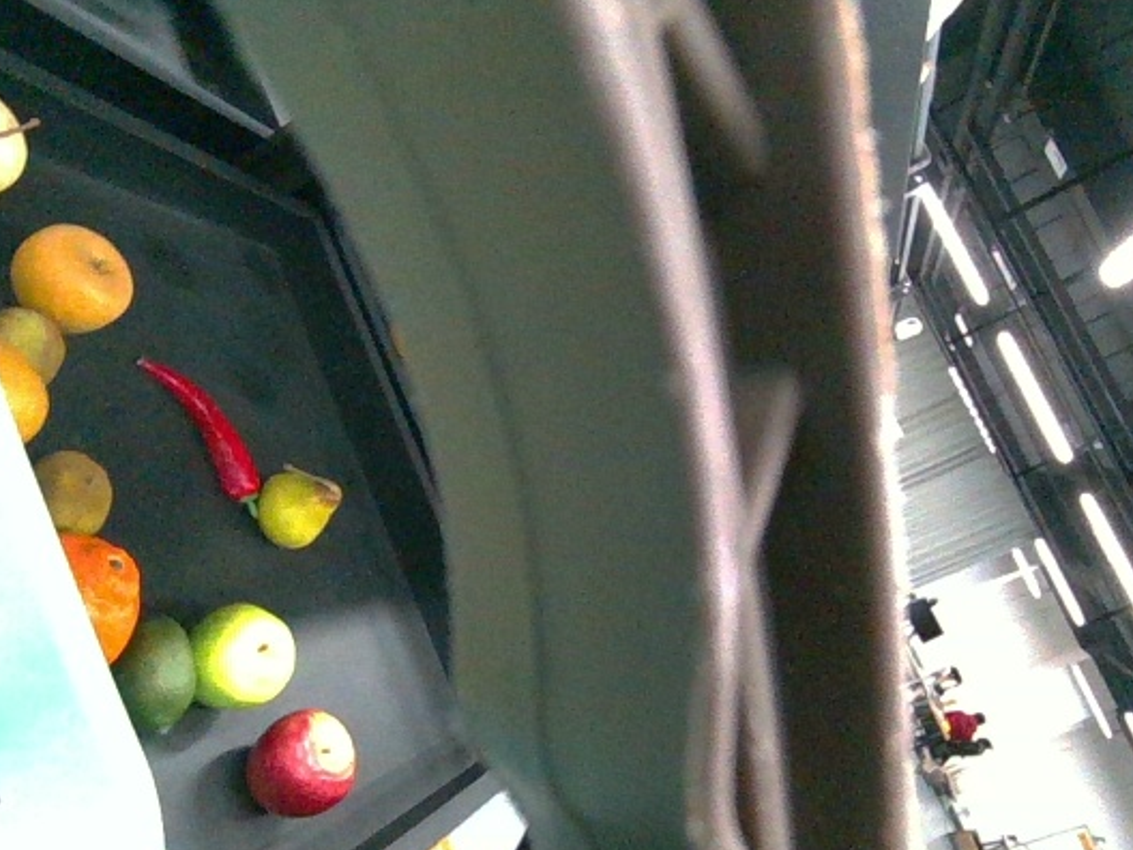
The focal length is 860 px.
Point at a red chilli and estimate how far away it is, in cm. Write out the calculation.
Position in the image: (232, 460)
Opposite edges: (164, 364), (254, 495)
Apparent span = √((254 - 164)² + (495 - 364)²) = 159 px
True span ≈ 13.7 cm
Depth = focal length × true span / apparent span = 860 × 13.7 / 159 = 74.1 cm
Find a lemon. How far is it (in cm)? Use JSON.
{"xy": [76, 486], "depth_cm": 57.6}
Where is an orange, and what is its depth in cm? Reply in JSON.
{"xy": [71, 275], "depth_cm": 62.6}
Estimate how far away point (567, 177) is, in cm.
5.2
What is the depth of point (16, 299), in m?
0.65
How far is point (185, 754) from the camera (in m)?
0.62
